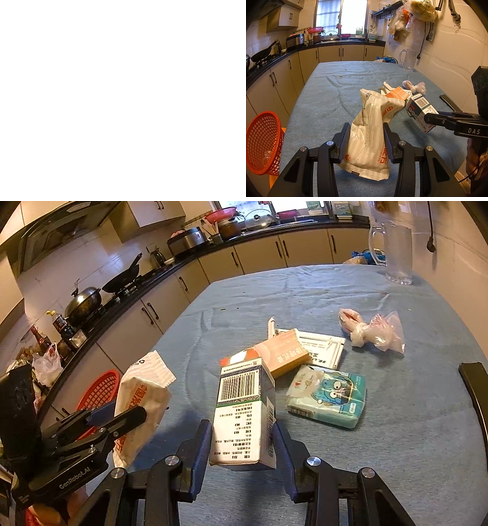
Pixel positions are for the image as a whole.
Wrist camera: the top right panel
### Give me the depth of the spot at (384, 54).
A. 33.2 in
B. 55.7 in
B

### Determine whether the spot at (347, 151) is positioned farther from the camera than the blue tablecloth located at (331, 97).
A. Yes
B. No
B

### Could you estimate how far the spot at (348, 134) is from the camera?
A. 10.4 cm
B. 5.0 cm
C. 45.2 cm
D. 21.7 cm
A

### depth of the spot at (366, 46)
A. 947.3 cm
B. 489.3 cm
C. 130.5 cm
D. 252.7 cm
C

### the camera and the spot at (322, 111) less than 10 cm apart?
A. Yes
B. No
B

